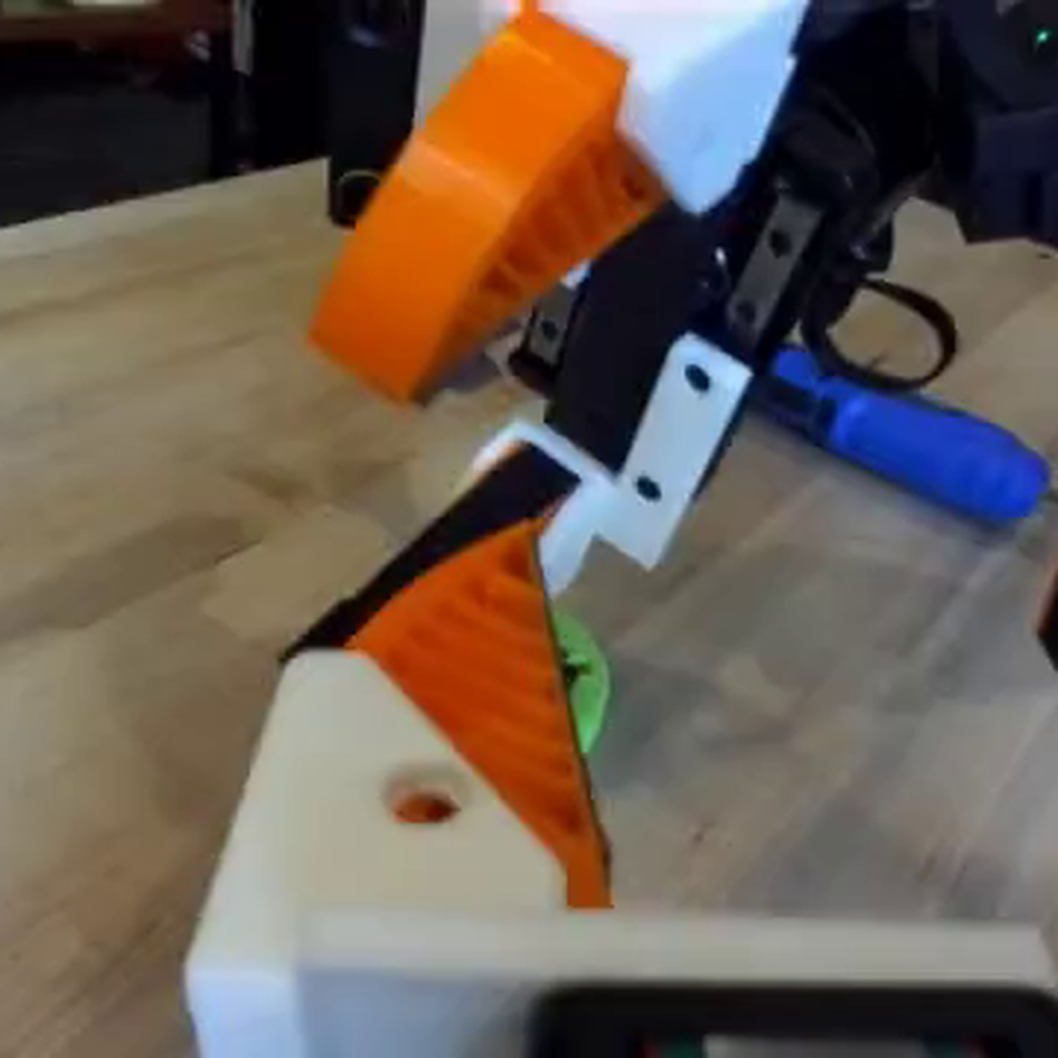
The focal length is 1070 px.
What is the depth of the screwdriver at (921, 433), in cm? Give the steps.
Real span ~ 4.4 cm
Endpoints: (900, 486), (934, 402)
Span in the image = sqrt((934 - 900)**2 + (486 - 402)**2) = 91 px
Depth = focal length * real span / span in the image = 1070 * 4.4 / 91 = 51.7 cm
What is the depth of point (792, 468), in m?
0.547
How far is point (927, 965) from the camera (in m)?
0.079
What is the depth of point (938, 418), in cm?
52.3
